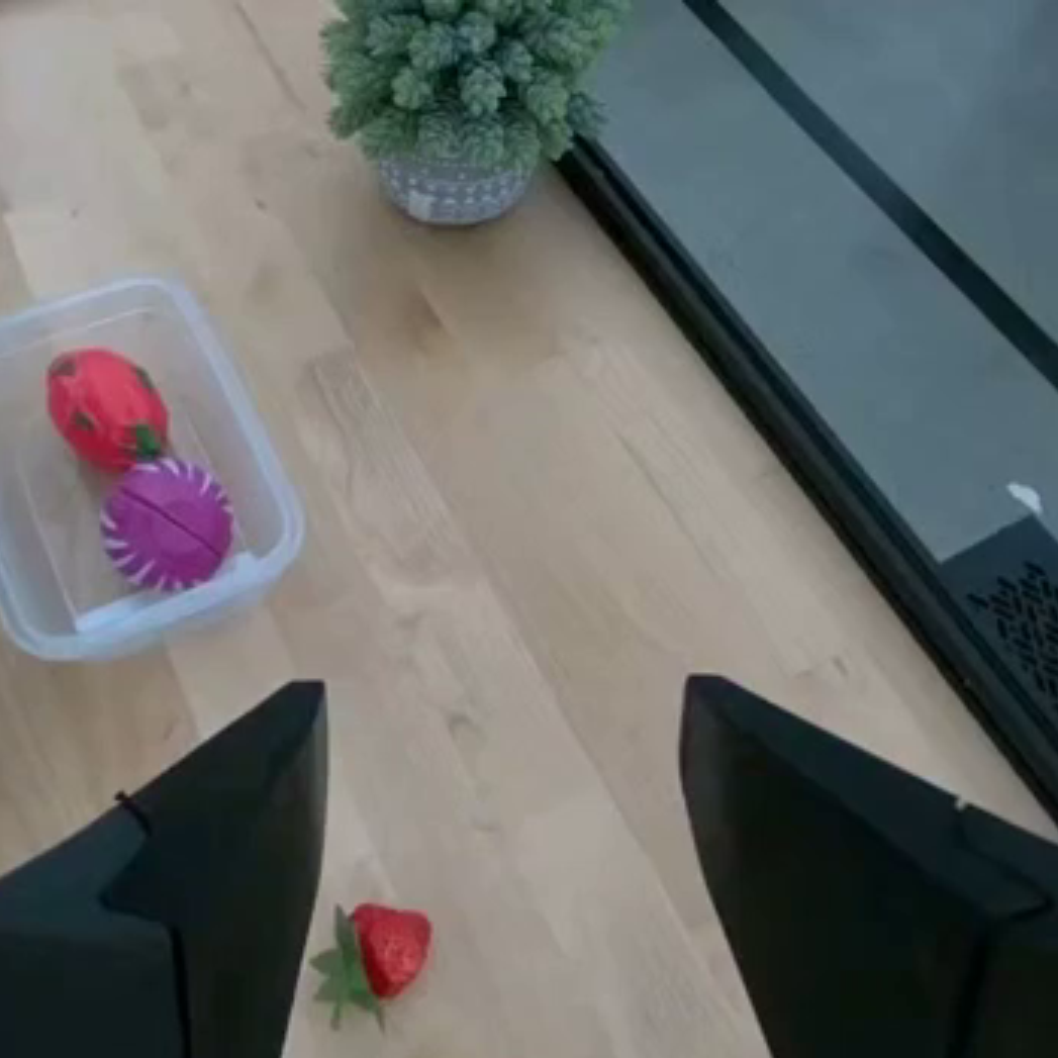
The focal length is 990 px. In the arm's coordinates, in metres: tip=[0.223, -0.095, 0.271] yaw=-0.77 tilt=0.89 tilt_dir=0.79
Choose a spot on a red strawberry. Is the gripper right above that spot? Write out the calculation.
Red strawberry: at (392, 929)
Going straight down, the gripper lands at: (426, 1004)
Error right in the picture ≈ -0.012 m
Error up in the picture ≈ 0.021 m
Picture right, in the arm's axes = (cos(yaw), sin(yaw)) = (cos(-0.77), sin(-0.77)) = (0.718, -0.696)
Picture up, in the arm's axes = (-sin(yaw), cos(yaw)) = (0.696, 0.718)
Move = error right × picture right + error up × picture up = -0.012 × (0.718, -0.696) + 0.021 × (0.696, 0.718) = (0.006, 0.023) m
Goal = tip + move = (0.223, -0.095) + (0.006, 0.023) = (0.229, -0.072) m
Length of the move = √(0.006² + 0.023²) = 0.024 m
Lined up (within 0.02 m)? 0.024 ≥ 0.02, so no
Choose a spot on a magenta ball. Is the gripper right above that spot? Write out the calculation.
Magenta ball: at (165, 516)
Going straight down, the gripper lands at: (426, 1004)
Error right in the picture ≈ -0.106 m
Error up in the picture ≈ 0.172 m
Picture right, in the arm's axes = (cos(yaw), sin(yaw)) = (cos(-0.77), sin(-0.77)) = (0.718, -0.696)
Picture up, in the arm's axes = (-sin(yaw), cos(yaw)) = (0.696, 0.718)
Move = error right × picture right + error up × picture up = -0.106 × (0.718, -0.696) + 0.172 × (0.696, 0.718) = (0.044, 0.197) m
Goal = tip + move = (0.223, -0.095) + (0.044, 0.197) = (0.267, 0.102) m
Length of the move = √(0.044² + 0.197²) = 0.202 m
Lined up (within 0.02 m)? 0.202 ≥ 0.02, so no
